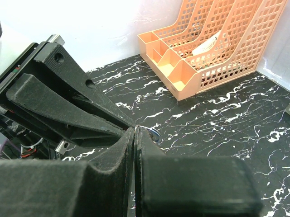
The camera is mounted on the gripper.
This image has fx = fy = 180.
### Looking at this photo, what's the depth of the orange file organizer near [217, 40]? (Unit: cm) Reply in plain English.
The distance between the lens and the orange file organizer near [217, 40] is 57 cm.

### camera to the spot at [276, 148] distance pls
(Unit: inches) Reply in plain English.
The camera sees the spot at [276, 148] at a depth of 17 in.

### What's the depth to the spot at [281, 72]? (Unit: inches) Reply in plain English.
Seen from the camera, the spot at [281, 72] lies at a depth of 23 in.

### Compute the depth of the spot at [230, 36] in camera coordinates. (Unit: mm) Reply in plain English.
In camera coordinates, the spot at [230, 36] has a depth of 579 mm.

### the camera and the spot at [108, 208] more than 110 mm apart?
no

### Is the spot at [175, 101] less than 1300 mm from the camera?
yes

